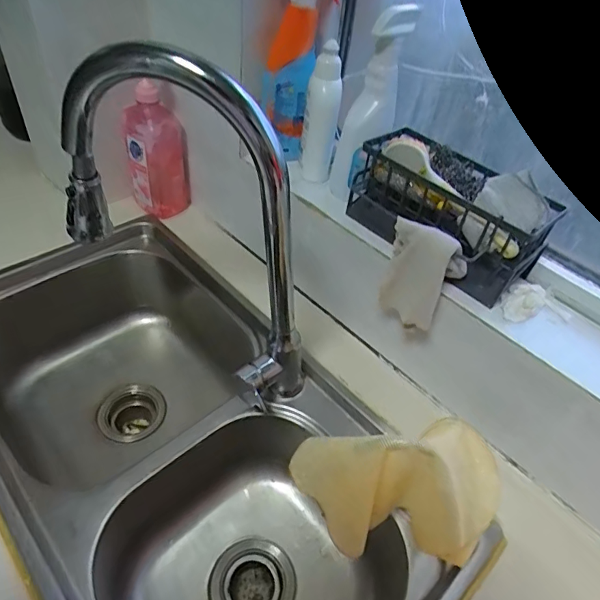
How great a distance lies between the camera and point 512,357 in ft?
1.879

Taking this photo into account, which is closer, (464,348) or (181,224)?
(464,348)

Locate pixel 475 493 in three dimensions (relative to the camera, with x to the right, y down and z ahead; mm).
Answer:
(167, 183, 445)

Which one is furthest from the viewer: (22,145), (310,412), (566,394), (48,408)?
(22,145)

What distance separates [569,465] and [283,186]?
471 millimetres

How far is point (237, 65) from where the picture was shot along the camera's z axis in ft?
2.097

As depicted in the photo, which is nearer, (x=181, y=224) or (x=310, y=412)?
(x=310, y=412)

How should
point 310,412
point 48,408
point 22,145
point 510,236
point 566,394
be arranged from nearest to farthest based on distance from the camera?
point 510,236
point 566,394
point 310,412
point 48,408
point 22,145

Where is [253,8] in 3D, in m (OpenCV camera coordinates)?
(-0.060, -0.372, 0.600)

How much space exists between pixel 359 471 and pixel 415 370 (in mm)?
233

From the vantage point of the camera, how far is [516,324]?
0.535m

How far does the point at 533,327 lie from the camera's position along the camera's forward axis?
536mm

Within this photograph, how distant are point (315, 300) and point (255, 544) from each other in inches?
13.95

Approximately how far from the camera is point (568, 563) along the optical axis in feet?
1.717

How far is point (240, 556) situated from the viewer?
2.115 ft

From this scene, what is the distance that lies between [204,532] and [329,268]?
1.320 ft

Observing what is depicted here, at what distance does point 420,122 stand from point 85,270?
0.580 meters

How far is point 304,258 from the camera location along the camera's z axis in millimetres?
683

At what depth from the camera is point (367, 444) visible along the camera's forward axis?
421 millimetres

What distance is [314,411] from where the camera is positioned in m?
0.672

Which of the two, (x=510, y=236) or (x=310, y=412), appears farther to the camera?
(x=310, y=412)

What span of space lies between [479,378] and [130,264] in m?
0.594

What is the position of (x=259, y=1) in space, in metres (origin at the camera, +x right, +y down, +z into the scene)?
(-0.052, -0.384, 0.603)
